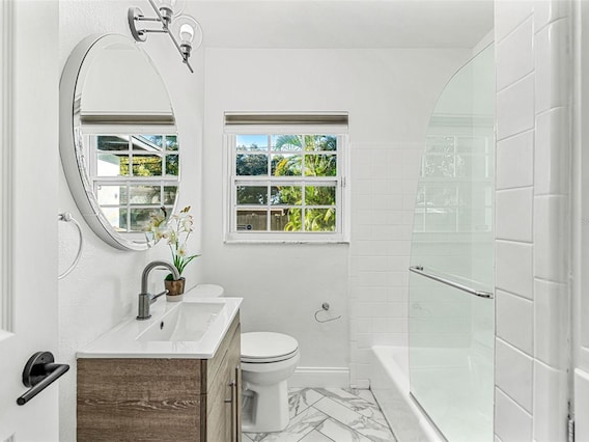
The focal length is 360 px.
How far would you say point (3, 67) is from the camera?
569 mm

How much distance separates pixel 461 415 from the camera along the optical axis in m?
1.59

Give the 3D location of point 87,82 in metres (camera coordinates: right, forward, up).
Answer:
(-0.70, 1.20, 0.47)

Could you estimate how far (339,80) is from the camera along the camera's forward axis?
2.76m

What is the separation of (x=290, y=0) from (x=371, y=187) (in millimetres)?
1356

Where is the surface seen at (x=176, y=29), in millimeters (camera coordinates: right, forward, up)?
(-663, 2010, 1076)

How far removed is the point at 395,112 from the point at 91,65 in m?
2.15

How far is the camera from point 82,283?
1.21 meters

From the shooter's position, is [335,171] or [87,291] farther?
[335,171]

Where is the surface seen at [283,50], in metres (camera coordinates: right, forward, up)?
(-0.08, 2.74, 1.30)

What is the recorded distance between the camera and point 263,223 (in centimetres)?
285

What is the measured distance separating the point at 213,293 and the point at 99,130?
4.51 feet

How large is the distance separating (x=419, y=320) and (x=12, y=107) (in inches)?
75.4

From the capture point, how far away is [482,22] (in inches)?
96.0

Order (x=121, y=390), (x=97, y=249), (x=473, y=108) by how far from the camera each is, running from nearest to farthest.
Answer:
1. (x=121, y=390)
2. (x=97, y=249)
3. (x=473, y=108)

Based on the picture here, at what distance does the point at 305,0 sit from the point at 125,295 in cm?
193

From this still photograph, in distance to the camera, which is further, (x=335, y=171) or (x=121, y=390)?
(x=335, y=171)

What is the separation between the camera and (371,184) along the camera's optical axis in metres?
2.74

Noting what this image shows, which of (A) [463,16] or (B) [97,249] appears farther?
(A) [463,16]

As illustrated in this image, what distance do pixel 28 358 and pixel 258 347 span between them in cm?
166

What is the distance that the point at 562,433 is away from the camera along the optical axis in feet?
2.03

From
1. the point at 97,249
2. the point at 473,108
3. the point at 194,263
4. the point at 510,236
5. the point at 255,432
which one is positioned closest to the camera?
the point at 510,236

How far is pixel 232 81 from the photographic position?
274cm
